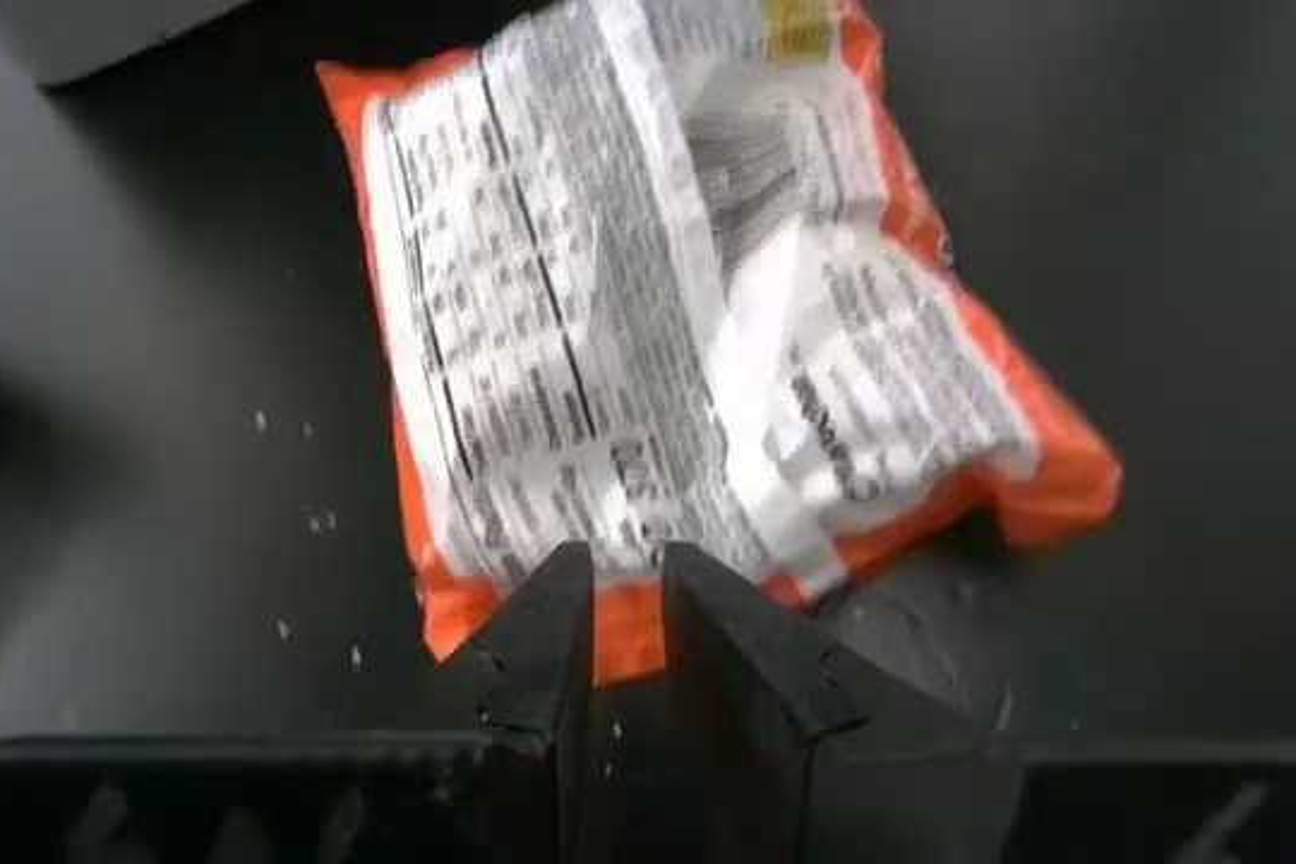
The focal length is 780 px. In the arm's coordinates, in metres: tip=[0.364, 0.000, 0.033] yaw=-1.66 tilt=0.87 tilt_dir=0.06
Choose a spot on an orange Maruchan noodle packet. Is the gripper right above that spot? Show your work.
Orange Maruchan noodle packet: pixel (706, 368)
Where the gripper would land: (638, 606)
Gap right in the picture ≈ 0.014 m
Gap up in the picture ≈ 0.032 m
Picture right, in the arm's axes = (cos(yaw), sin(yaw)) = (cos(-1.66), sin(-1.66)) = (-0.089, -0.996)
Picture up, in the arm's axes = (-sin(yaw), cos(yaw)) = (0.996, -0.089)
Move = gap right · picture right + gap up · picture up = 0.014 · (-0.089, -0.996) + 0.032 · (0.996, -0.089) = (0.031, -0.017) m
Goal = tip + move = (0.364, 0.000) + (0.031, -0.017) = (0.395, -0.017) m
Distance to move = √(0.031² + (-0.017)²) = 0.035 m
Lined up (within 0.02 m)? 0.035 ≥ 0.02, so no
